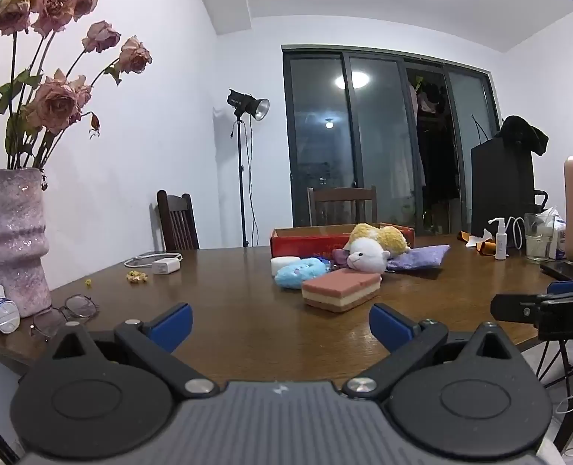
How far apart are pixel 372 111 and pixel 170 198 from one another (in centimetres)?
201.4

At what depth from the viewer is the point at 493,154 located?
0.665m

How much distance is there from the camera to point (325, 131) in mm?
2360

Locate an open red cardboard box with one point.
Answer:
(309, 237)

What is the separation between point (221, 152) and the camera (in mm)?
2210

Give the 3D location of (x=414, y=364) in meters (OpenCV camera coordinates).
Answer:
(0.038, 0.038, 0.068)

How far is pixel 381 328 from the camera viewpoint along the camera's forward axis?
0.123 meters

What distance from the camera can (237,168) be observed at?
7.331 ft

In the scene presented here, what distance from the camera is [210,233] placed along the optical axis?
1961 millimetres

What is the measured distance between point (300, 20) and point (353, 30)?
0.521 metres

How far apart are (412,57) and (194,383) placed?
3069 mm

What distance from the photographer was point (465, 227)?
7.954 feet

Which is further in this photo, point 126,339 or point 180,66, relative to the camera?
point 180,66

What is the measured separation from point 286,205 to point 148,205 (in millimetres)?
1394

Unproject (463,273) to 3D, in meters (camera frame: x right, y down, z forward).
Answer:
(0.336, 0.077, 0.447)

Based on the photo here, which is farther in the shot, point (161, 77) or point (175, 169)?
point (175, 169)

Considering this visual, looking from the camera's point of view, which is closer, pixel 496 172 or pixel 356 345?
pixel 356 345

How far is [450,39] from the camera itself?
209.6 centimetres
